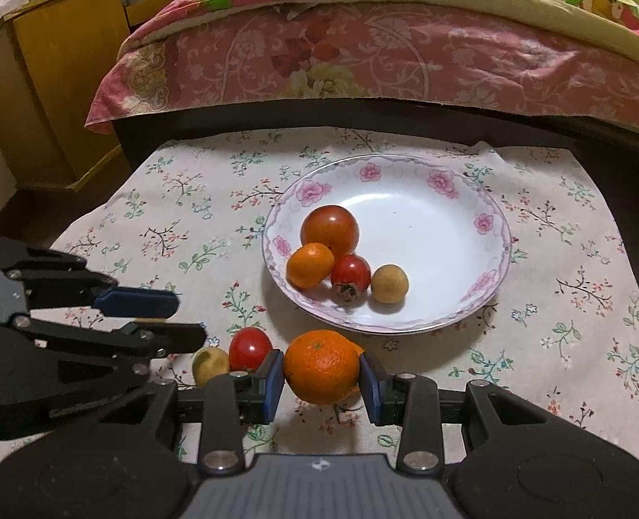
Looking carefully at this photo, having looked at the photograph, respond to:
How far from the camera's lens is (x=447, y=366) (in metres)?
0.20

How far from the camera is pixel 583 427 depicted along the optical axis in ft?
0.49

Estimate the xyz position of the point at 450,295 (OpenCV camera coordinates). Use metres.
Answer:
(0.089, 0.024, 0.219)

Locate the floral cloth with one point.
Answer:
(179, 217)

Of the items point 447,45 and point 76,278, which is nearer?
point 76,278

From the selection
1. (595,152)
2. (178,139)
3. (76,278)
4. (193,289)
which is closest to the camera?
(76,278)

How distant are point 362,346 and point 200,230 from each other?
0.19 m

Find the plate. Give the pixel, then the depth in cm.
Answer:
(439, 267), 24.3 cm

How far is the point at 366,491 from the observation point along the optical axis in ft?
0.15

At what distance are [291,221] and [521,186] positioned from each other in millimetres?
225

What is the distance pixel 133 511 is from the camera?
3.6cm

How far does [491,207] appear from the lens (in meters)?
0.24

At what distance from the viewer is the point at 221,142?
0.42 m

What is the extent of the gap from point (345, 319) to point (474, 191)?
157 millimetres

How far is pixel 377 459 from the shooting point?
0.06m

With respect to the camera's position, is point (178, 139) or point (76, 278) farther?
point (178, 139)

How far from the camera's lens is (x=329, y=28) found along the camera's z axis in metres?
0.32

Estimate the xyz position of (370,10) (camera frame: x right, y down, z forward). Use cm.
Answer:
(5.6, -27.6, 29.9)

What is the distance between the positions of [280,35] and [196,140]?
0.19 metres
